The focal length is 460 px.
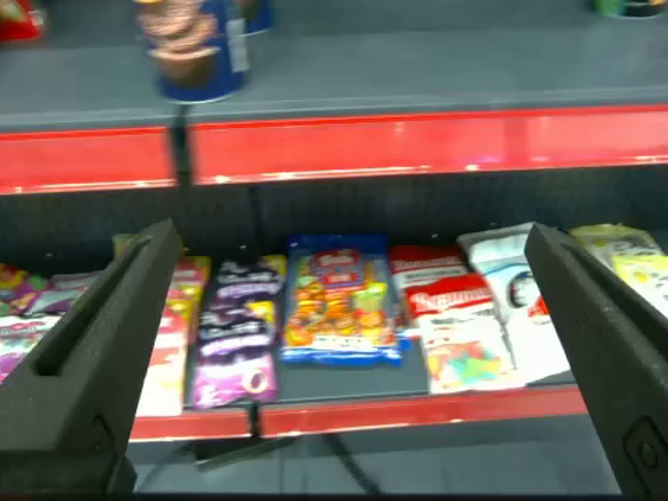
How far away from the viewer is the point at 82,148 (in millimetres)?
305

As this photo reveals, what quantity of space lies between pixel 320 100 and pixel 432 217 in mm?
503

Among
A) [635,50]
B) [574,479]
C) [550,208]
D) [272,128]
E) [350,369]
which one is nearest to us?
[272,128]

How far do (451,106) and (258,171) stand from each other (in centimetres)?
13.8

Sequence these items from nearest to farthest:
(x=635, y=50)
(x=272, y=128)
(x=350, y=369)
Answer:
(x=272, y=128), (x=635, y=50), (x=350, y=369)

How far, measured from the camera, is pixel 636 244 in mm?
782

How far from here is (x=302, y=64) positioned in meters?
0.37

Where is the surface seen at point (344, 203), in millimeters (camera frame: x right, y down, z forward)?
(16, -75, 745)

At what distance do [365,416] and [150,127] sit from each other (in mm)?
465

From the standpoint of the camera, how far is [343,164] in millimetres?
311

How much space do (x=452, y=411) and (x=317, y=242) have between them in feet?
1.08

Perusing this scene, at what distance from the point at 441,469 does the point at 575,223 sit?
21.54 inches

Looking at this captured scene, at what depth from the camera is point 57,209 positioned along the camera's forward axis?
71.5 centimetres

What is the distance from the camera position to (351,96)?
320mm

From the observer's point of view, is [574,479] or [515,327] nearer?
[515,327]

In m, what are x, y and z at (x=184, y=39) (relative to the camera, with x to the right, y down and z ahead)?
(-0.096, -0.135, 0.290)

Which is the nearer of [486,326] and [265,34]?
[265,34]

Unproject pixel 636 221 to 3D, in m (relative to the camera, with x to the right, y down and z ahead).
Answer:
(0.541, -0.051, 0.831)

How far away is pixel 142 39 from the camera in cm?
41.0

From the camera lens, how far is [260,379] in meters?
0.60

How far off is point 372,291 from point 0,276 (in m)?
0.61

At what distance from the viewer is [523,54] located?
38.2 centimetres
